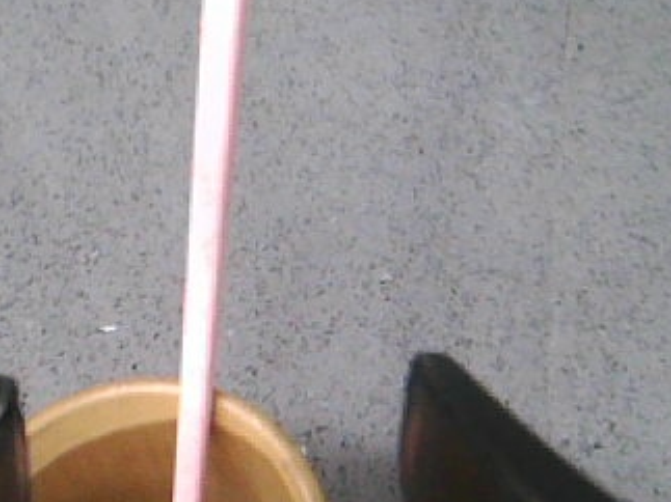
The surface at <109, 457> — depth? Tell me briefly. Depth: 232 millimetres.
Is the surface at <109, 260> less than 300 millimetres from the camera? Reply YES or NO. NO.
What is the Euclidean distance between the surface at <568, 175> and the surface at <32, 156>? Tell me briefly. The distance is about 214 millimetres.
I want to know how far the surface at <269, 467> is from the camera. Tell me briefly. It's 218 millimetres away.
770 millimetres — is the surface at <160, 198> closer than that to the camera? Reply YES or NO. YES.
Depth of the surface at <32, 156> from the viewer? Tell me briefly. Close to 412 millimetres.
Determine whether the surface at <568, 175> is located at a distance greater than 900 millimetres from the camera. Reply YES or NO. NO.
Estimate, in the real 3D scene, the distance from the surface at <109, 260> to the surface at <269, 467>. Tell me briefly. Around 187 millimetres, point to point.
